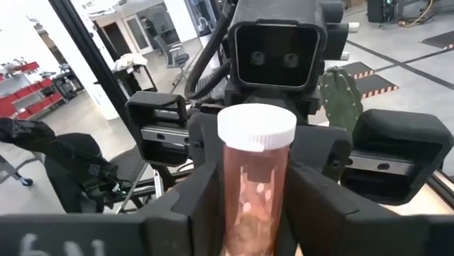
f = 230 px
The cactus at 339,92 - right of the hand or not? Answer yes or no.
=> Yes
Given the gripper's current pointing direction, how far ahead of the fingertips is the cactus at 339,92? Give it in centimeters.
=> 31.3 centimeters from the fingertips.
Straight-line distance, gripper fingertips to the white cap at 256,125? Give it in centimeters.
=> Something like 3.7 centimeters.
